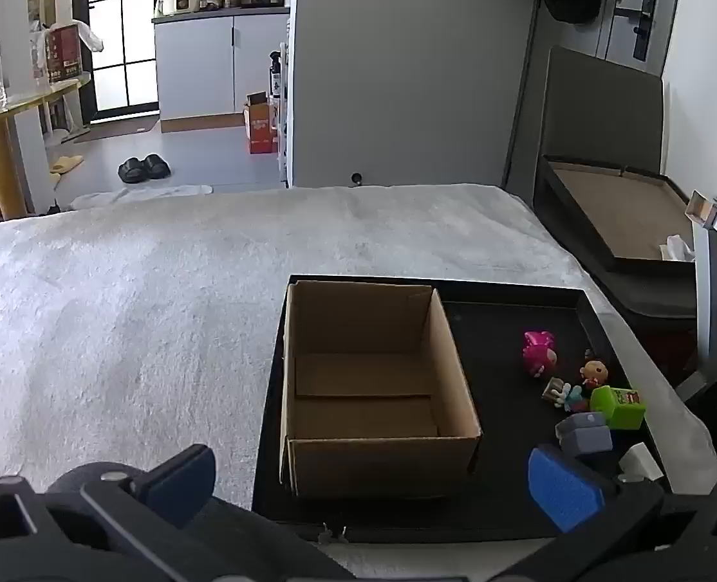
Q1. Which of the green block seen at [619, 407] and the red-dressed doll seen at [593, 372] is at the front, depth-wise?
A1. The green block.

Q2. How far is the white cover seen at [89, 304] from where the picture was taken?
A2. Approx. 24.0 inches.

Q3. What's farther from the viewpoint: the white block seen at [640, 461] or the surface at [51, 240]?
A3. The surface at [51, 240].

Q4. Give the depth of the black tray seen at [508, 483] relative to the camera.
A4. Approx. 16.3 inches.

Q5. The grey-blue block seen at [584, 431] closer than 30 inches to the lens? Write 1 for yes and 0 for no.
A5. 1

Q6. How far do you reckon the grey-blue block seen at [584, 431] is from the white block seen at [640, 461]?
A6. Approx. 2.9 inches.

